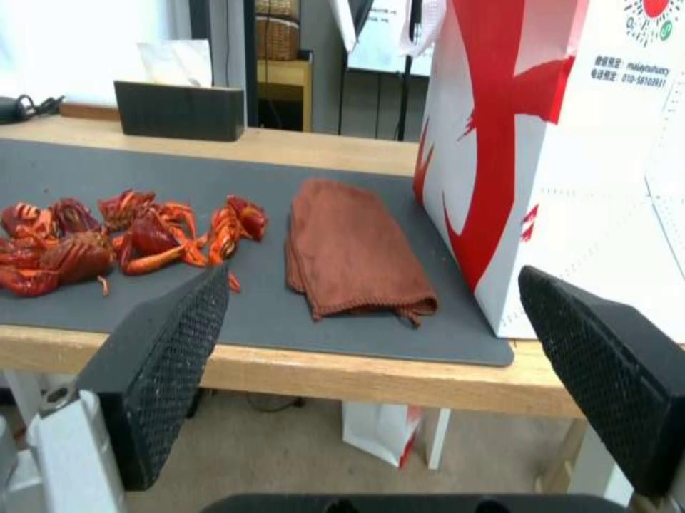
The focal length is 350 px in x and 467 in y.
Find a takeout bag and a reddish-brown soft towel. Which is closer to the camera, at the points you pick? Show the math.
Takeout bag: pixel (548, 102), depth: about 22.8 cm
Reddish-brown soft towel: pixel (350, 258), depth: about 33.4 cm
Comparison: 22.8 < 33.4
Closer: takeout bag
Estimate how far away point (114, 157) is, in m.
0.577
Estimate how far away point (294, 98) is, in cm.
237.7
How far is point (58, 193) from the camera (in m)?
0.448
